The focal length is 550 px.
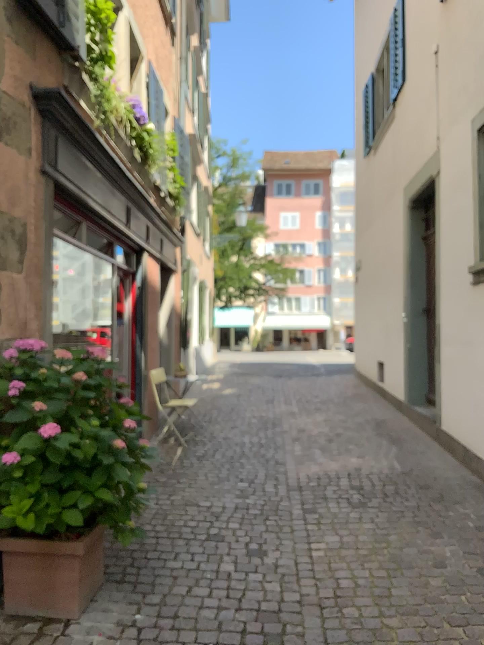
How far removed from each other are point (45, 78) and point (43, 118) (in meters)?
0.36

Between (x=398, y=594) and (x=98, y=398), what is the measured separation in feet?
6.29

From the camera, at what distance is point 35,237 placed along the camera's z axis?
2.96 metres

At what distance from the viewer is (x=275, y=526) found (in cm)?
375

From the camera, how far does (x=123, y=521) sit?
2.70 meters

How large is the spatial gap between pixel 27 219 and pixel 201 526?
2270 millimetres

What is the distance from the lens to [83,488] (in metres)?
2.55

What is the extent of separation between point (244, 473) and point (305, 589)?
2.02 metres

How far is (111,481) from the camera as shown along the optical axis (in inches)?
105

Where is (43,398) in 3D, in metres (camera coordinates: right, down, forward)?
(-0.95, 0.37, 2.60)

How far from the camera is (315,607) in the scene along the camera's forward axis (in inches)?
109

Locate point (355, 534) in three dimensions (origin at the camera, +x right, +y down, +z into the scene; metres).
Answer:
(0.74, 1.41, 3.60)

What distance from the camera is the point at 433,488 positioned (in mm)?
4422

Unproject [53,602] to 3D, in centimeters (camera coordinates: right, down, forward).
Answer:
(-91, 134, 261)

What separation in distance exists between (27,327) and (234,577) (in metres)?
1.79

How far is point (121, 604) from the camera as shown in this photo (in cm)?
274

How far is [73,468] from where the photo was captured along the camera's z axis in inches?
101
